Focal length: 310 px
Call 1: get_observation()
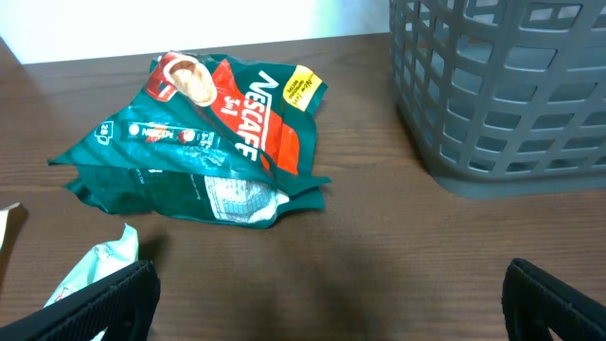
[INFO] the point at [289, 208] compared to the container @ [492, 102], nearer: the container @ [492, 102]
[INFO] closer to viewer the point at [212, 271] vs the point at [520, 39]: the point at [520, 39]
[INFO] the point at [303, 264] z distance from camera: 25.2 cm
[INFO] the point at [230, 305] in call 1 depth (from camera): 23.2 cm
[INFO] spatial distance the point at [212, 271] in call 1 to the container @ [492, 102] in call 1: 23.9 cm
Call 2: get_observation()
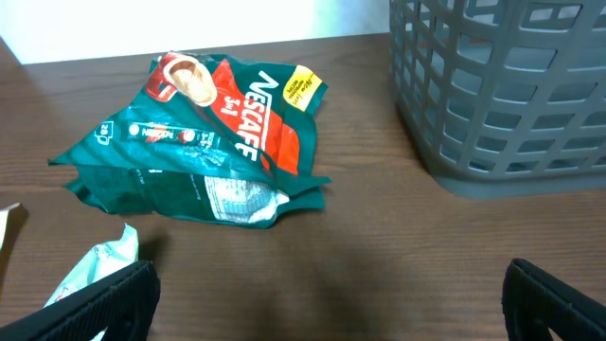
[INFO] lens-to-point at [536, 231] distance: 25.6 cm
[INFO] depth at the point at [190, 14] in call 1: 54.8 cm
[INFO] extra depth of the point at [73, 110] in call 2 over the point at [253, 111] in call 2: 15.1 cm
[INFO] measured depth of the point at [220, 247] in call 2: 26.9 cm
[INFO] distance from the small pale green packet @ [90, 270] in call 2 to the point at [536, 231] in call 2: 34.2 cm
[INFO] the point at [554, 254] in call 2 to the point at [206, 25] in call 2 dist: 59.8 cm
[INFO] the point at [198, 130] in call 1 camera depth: 23.9 cm
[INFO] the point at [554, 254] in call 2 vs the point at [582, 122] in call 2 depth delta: 4.4 cm
